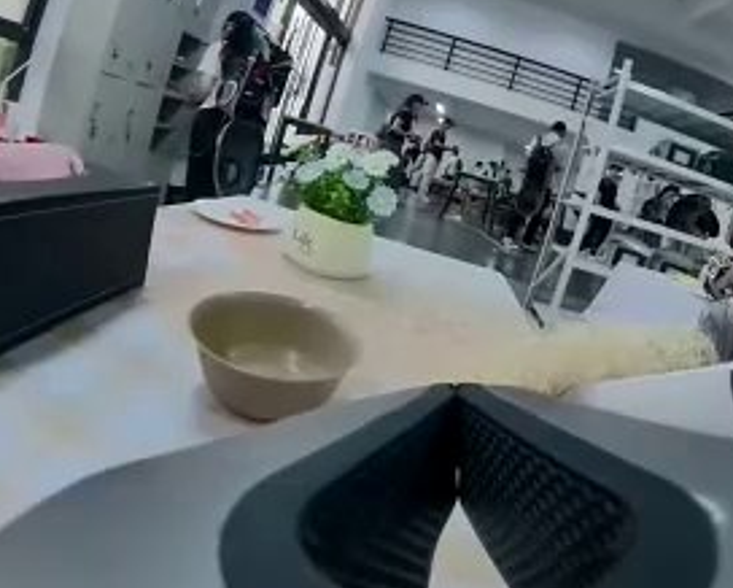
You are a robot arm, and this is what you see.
### What's the 3D distance the spot at pixel <408, 20> to the spot at pixel <723, 343>?
394 cm

### In this picture, how far from the camera is the bowl at pixel <273, 349>?
Estimated at 33 cm.

### From this vantage point, how far off is the spot at pixel <626, 17>?
It's 215 cm away.

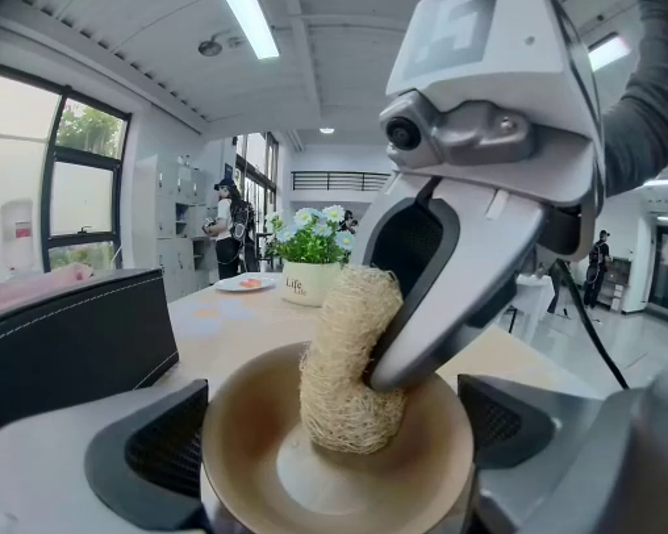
### What's the 3D distance the spot at pixel <241, 462> to the spot at pixel <429, 367>?
10 cm

### In this picture, how far from the camera is the spot at pixel <433, 329>?
Estimated at 8 cm.

### From this vantage point, how far off is the spot at pixel <429, 367>?
It's 9 cm away.

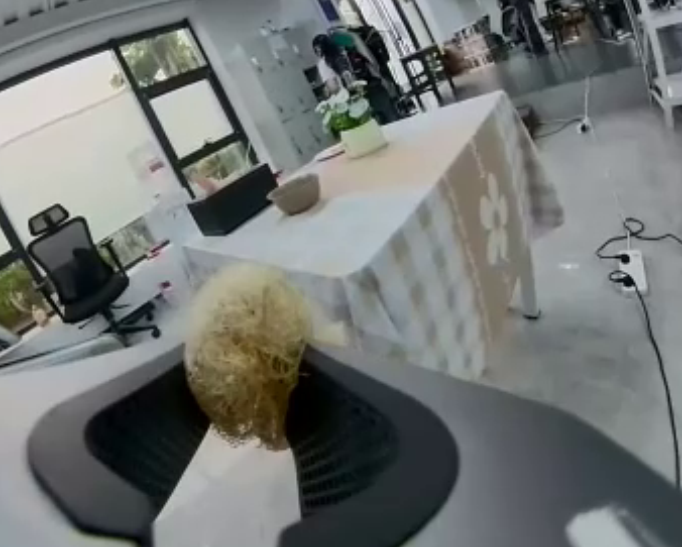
### What's the 3D distance the spot at pixel <71, 192> to the scrubber at pixel <243, 362>?
305 cm

### In this picture, how far from the camera is the scrubber at pixel <243, 362>?
Estimated at 9 cm.

### From this vantage point, how far off is the spot at pixel <497, 204>?
It's 63 cm away.

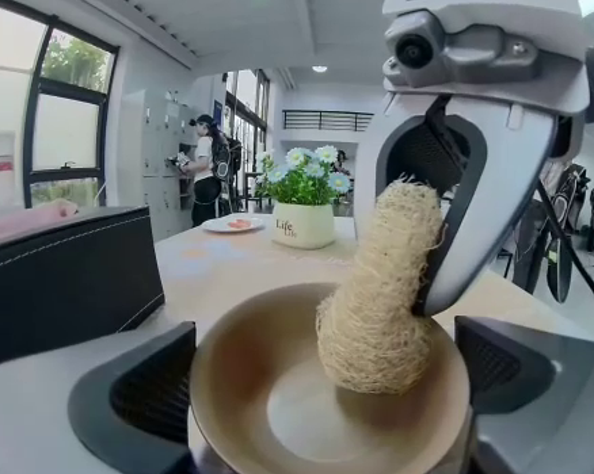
### What's the 3D distance the bowl at pixel <262, 388> to the loofah scrubber at pixel <380, 289>?
9 cm

### In this picture, how far from the camera is the loofah scrubber at pixel <380, 289>?
Estimated at 9 cm.

### From this vantage point, how far off is the bowl at pixel <262, 388>?
It's 10 cm away.

